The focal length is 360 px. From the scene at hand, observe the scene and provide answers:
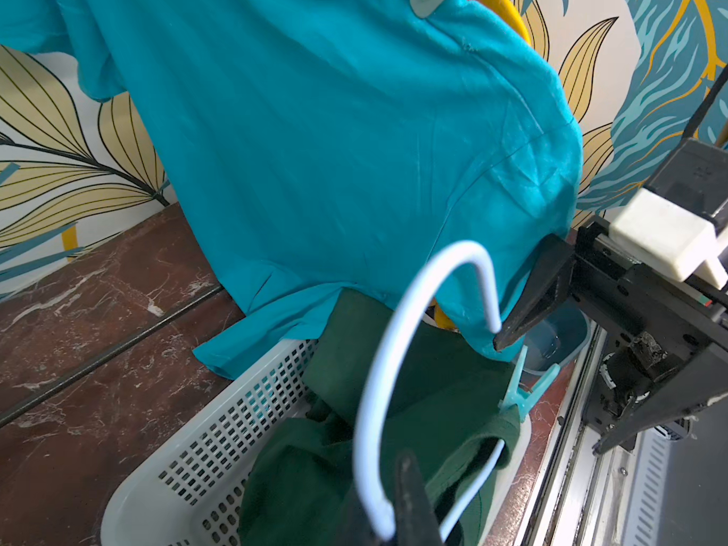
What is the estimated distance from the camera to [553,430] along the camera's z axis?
1.604 ft

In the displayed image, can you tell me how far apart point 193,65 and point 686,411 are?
397 mm

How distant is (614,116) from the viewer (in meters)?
0.603

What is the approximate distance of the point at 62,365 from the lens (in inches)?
19.02

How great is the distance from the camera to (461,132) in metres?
0.202

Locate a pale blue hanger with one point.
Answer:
(360, 443)

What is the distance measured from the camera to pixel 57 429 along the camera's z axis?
0.442 metres

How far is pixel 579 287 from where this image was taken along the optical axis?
24.9 cm

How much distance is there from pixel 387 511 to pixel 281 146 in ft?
0.941

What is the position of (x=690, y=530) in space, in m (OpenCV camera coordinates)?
(0.408, 0.301, 0.426)

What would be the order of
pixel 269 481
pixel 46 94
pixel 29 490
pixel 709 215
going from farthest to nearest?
pixel 46 94
pixel 29 490
pixel 269 481
pixel 709 215

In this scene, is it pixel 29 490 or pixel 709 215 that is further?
pixel 29 490

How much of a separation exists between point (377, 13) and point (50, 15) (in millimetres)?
305

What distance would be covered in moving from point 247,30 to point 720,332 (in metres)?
0.327

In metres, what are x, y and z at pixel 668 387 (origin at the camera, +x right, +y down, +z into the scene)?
(0.162, 0.056, 0.180)

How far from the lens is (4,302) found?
526mm

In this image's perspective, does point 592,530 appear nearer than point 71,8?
No

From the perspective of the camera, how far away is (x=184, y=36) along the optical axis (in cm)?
27.6
